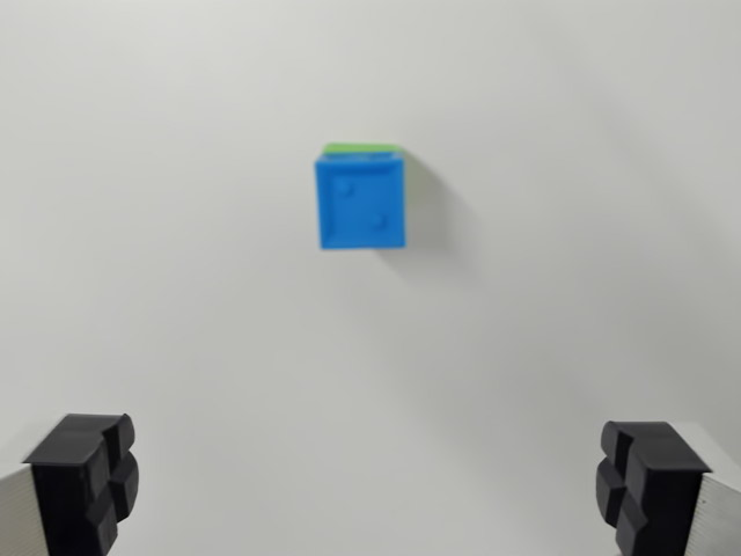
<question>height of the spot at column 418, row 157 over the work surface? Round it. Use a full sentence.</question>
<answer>The spot at column 418, row 157 is 0 centimetres above the work surface.</answer>
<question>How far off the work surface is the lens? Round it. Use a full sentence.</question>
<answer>The lens's height over the work surface is 45 centimetres.</answer>
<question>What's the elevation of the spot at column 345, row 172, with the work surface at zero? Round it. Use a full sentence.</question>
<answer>The spot at column 345, row 172 is 10 centimetres above the work surface.</answer>
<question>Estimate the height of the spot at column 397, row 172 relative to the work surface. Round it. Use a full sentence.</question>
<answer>Relative to the work surface, the height of the spot at column 397, row 172 is 10 centimetres.</answer>
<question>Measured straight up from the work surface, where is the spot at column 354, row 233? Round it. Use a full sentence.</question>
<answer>Relative to the work surface, the height of the spot at column 354, row 233 is 10 centimetres.</answer>
